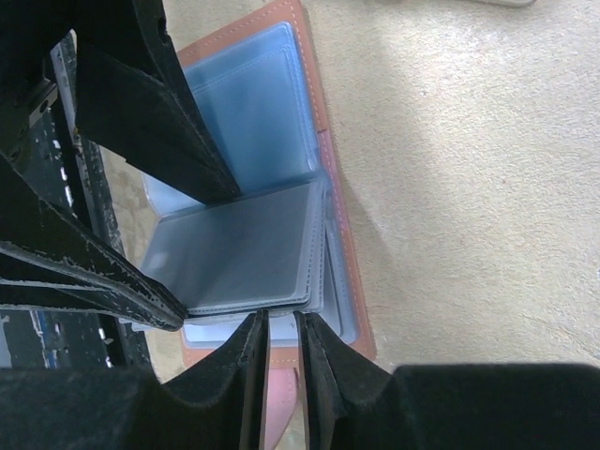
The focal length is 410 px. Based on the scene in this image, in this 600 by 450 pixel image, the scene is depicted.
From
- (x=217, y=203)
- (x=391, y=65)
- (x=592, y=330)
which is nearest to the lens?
(x=592, y=330)

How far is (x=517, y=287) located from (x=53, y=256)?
148 mm

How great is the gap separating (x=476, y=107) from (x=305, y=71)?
70 millimetres

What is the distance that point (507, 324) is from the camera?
14.8 cm

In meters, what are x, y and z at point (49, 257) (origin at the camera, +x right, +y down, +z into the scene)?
(-0.065, 0.008, 0.103)

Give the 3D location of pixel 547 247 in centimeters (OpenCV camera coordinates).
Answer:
(8.5, 0.8, 14.0)

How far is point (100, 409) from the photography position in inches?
1.23

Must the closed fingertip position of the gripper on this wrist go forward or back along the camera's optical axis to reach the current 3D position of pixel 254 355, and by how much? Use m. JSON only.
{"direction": "back", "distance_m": 0.048}

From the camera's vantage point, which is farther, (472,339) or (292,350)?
(292,350)

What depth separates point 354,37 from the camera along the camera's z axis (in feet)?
0.541

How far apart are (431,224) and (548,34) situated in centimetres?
7.3

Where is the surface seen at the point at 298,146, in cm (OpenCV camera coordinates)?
(-0.1, -3.3, 17.2)

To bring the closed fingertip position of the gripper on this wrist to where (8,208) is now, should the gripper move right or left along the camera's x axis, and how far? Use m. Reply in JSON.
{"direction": "left", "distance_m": 0.060}

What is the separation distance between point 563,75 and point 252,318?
0.420ft

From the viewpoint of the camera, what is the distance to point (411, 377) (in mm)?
34

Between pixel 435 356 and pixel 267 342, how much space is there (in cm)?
7.3

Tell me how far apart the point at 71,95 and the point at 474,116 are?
0.243 meters

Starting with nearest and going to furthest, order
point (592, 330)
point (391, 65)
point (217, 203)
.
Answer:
point (592, 330)
point (391, 65)
point (217, 203)

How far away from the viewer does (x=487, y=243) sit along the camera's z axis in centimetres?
14.9

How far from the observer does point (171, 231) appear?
19.3 centimetres

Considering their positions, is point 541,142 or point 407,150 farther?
point 407,150

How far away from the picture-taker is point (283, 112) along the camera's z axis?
0.173 metres

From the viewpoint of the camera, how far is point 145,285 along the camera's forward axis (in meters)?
0.136

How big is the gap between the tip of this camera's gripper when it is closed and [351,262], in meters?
0.046

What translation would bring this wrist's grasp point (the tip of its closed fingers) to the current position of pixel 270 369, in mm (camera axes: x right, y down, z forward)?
(-8, 33, 52)

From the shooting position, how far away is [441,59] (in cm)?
15.1

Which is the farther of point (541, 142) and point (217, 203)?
point (217, 203)
